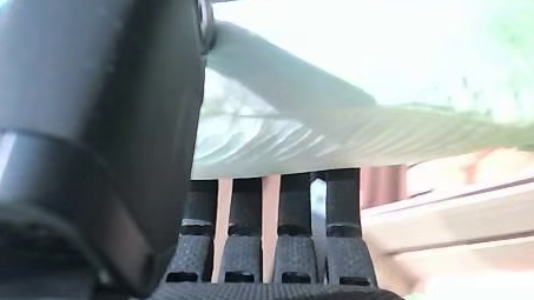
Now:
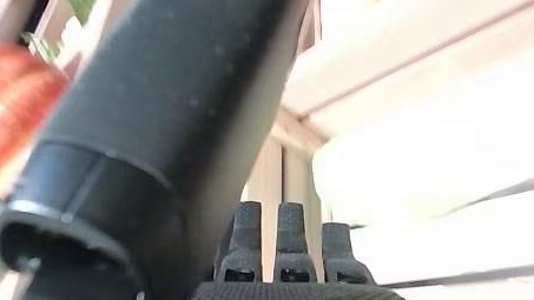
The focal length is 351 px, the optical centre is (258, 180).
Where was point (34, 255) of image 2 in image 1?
on the gripper
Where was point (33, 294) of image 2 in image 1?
on the gripper
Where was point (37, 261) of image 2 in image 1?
on the gripper
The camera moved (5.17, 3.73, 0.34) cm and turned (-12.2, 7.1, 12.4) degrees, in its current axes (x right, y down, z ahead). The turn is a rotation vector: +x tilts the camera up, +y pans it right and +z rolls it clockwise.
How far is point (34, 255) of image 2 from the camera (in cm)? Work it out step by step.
Match in image 1: it moves with the camera, so can't triangulate
Depth ≈ 5.4 cm
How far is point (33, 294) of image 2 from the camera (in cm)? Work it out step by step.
Match in image 1: it moves with the camera, so can't triangulate
Depth ≈ 5.2 cm
